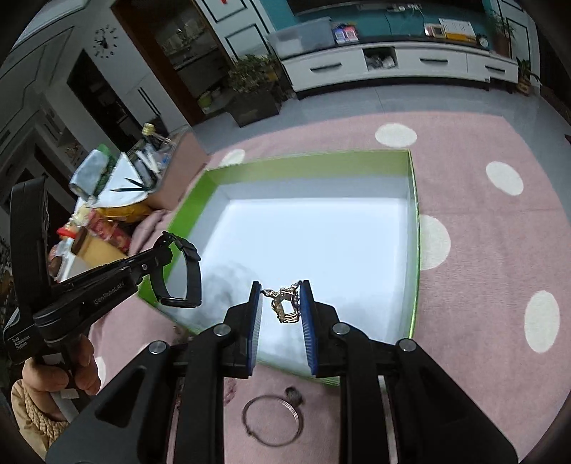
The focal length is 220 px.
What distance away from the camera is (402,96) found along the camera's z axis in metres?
1.134

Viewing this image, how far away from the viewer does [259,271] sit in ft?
0.837

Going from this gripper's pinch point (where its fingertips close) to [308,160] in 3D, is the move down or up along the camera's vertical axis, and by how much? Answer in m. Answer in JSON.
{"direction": "up", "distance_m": 0.115}

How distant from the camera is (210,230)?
323mm

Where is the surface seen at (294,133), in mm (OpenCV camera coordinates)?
(24, -193, 402)

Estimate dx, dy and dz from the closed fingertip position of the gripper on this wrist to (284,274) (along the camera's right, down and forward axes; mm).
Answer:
(1, 11, 111)

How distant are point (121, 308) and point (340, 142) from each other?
508 mm

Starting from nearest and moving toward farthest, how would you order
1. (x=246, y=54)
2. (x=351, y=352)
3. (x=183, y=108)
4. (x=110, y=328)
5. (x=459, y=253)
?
(x=351, y=352), (x=459, y=253), (x=110, y=328), (x=246, y=54), (x=183, y=108)

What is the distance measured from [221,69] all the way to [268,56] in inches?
82.66

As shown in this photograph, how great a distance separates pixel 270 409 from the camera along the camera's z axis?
160 mm

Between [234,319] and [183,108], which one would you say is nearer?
[234,319]

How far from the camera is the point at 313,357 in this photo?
69 mm

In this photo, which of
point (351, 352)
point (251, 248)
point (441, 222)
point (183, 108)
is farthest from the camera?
point (183, 108)

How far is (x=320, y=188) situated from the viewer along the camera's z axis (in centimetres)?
26.8

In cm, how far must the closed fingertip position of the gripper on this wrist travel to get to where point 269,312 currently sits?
10.5

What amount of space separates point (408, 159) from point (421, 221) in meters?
0.074

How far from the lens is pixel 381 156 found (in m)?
0.197

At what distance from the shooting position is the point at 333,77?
1310 millimetres

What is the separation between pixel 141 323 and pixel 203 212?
8.50 inches

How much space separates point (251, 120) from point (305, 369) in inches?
69.36

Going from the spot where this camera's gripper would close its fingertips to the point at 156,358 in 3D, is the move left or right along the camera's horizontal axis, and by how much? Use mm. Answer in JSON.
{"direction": "left", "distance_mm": 46}

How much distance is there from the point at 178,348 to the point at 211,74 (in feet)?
12.206

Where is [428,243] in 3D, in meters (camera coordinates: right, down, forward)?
(0.153, 0.013, 0.193)

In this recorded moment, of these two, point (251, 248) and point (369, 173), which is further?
point (251, 248)

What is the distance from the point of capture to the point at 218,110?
2302mm

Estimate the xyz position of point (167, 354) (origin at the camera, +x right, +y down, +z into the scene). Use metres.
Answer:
(-0.041, 0.044, 0.062)

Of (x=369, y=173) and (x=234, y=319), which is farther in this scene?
(x=369, y=173)
